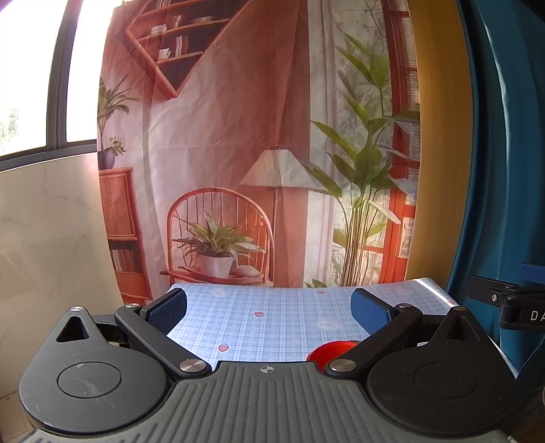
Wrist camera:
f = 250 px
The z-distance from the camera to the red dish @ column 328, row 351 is 44 centimetres.
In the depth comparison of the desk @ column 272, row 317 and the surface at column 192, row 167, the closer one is the desk @ column 272, row 317.
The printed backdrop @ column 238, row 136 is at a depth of 75 centimetres.
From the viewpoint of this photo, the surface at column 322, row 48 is 63 centimetres away.
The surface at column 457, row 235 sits 77 centimetres from the camera.
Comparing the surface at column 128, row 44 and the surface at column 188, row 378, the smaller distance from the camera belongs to the surface at column 188, row 378.
